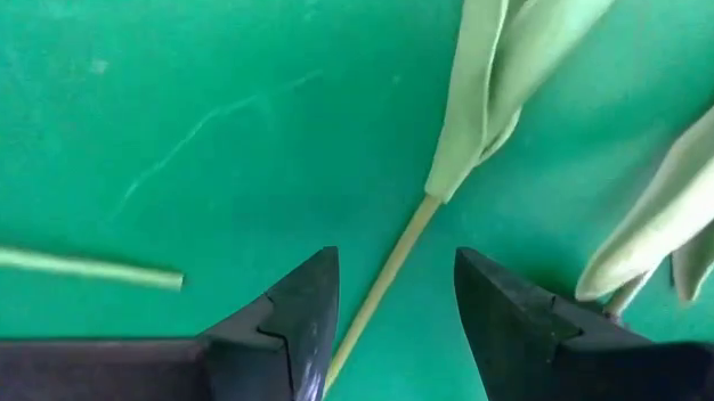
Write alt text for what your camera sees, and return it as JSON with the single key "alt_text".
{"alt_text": "Two dark gripper fingers on either side of a thin stem with a pale leafy top, on a green surface."}

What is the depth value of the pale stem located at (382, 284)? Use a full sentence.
The pale stem located at (382, 284) lies at roughly 126 mm from the camera.

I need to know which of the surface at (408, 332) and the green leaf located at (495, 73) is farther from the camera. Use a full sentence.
Depth comparison of the surface at (408, 332) and the green leaf located at (495, 73): the farther is the surface at (408, 332).

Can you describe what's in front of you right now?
My two dark gripper fingers are at the bottom of the view, with a thin stem running diagonally between them up to a pale green, leaf-like top. Another pale, thin stem-like piece lies to the left, and more pale leaf-like pieces are on the right. Everything is on a green surface with a few light marks.

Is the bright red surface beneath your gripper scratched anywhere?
The surface is green rather than red, and it does have a pale scratch-like mark on it.

